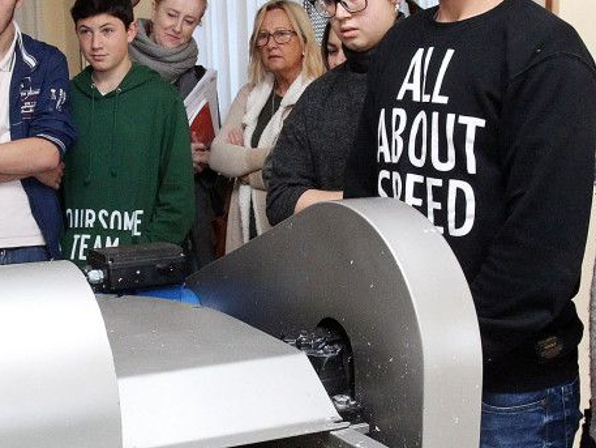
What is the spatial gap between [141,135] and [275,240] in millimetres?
1670

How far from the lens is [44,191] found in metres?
2.59

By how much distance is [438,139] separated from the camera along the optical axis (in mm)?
1372

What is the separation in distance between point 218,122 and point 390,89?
2672 millimetres

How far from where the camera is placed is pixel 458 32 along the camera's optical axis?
1395mm

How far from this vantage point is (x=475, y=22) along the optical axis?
1.38 m

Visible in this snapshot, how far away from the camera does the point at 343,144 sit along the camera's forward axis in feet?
6.76

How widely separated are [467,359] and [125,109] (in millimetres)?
1945

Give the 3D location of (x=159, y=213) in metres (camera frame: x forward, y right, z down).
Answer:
(2.68, -0.36, -0.03)

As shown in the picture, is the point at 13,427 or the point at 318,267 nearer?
the point at 13,427

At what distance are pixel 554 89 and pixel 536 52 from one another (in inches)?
2.2

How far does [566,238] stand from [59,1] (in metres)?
5.47

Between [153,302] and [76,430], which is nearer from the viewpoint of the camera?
[76,430]

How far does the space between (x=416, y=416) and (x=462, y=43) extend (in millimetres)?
639

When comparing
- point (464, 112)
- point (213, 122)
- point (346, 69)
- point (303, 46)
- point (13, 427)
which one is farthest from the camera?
point (213, 122)

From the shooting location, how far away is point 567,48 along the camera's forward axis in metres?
1.32

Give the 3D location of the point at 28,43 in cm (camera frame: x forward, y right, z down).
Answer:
(264, -69, -46)

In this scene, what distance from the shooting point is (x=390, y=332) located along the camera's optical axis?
2.98ft

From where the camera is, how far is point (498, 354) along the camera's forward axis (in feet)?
4.28

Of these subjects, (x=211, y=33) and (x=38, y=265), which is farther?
(x=211, y=33)

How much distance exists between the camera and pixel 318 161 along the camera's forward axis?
2.08m

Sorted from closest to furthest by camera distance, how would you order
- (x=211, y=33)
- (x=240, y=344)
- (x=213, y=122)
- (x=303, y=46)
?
(x=240, y=344) → (x=303, y=46) → (x=213, y=122) → (x=211, y=33)

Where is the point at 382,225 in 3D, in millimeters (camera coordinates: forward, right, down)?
(913, 72, 2)
